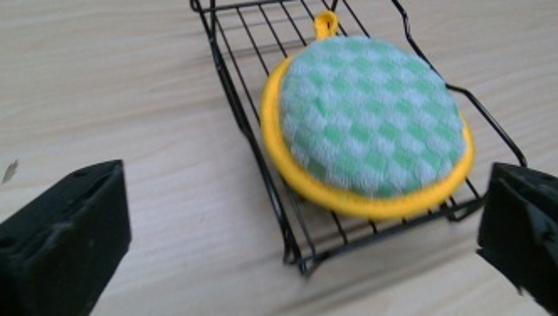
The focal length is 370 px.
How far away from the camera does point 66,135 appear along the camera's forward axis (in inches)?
9.29

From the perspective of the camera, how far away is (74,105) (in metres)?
0.249

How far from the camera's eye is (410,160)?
18.2 centimetres

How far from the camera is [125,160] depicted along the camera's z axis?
23.2 cm

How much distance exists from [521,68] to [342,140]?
0.828ft

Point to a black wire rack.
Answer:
(249,113)

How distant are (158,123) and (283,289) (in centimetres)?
13.8

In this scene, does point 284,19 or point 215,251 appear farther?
point 284,19

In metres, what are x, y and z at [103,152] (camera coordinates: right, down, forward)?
(-0.114, -0.004, 0.233)

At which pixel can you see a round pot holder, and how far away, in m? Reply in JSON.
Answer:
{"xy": [367, 125], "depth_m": 0.187}

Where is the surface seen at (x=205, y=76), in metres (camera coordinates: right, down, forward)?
(-0.056, -0.063, 0.278)

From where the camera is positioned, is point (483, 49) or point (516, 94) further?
point (483, 49)

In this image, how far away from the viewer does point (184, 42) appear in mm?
293

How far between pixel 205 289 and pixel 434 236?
0.145 meters

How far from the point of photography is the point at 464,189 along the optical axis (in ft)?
0.830

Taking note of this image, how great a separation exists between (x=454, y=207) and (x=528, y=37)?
0.254 metres

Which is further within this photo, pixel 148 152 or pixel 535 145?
pixel 535 145

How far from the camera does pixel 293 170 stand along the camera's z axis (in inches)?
7.43

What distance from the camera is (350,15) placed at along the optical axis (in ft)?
1.107
